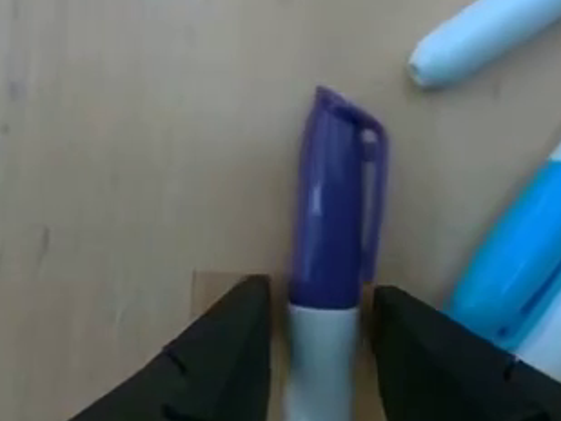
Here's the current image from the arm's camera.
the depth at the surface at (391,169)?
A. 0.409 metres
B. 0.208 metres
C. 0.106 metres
C. 0.106 metres
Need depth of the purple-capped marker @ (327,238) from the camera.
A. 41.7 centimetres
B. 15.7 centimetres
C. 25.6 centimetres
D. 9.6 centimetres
D. 9.6 centimetres
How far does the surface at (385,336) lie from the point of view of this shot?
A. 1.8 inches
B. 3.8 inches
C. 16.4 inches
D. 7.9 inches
B. 3.8 inches
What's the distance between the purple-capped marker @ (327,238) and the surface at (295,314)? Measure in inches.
0.6 inches
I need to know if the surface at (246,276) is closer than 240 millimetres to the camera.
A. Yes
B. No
A. Yes
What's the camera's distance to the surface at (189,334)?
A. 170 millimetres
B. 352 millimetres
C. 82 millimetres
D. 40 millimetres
C. 82 millimetres
